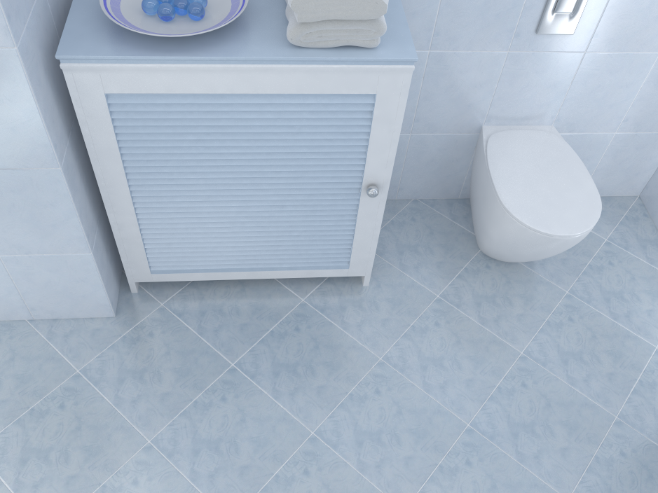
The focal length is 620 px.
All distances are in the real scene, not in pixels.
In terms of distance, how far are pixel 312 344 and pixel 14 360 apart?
36.2 inches

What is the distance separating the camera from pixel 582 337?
6.89 feet

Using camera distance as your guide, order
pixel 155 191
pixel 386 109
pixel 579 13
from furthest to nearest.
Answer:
pixel 579 13
pixel 155 191
pixel 386 109

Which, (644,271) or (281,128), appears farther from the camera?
(644,271)

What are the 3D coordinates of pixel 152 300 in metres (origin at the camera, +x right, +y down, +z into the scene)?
(-0.59, 0.18, 2.07)

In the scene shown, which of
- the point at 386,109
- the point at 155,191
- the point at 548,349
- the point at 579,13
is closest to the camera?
the point at 386,109

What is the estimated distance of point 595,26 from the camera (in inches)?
75.5

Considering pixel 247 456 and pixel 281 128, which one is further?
pixel 247 456

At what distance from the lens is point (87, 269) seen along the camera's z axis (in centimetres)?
182

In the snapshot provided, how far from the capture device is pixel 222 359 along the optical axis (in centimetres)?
195

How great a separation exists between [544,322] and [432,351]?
422mm

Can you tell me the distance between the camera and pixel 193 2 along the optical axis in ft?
4.75

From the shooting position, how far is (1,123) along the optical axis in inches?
54.6

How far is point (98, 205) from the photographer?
6.05 feet

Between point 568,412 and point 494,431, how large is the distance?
0.25m

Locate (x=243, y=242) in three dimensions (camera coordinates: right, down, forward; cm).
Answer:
(-27, -1, 194)

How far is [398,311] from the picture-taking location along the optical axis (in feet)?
6.94

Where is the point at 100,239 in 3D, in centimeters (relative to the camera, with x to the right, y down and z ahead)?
(-69, -2, 186)

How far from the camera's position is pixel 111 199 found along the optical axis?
1.74 metres

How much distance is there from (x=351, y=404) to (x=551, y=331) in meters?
0.75

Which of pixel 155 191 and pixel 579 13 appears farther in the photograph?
pixel 579 13

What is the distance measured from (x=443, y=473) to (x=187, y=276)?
1.00m

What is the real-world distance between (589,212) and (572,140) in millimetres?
454
